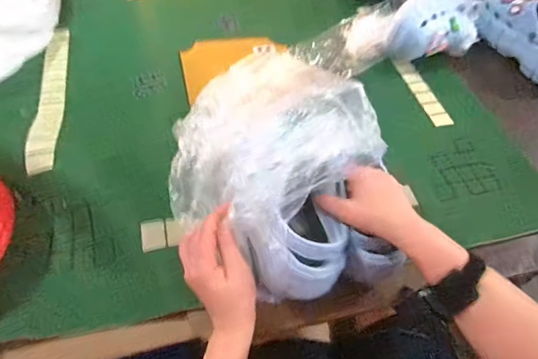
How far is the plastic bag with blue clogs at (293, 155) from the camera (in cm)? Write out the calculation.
Edge pixels: (272, 47), (272, 301)
Physical span ≈ 31.6 cm
Span in pixels = 301 - 47 = 254 px
Focal length ≈ 410 px
Distance = focal length * physical span / span in pixels = 410 * 31.6 / 254 = 51.0 cm
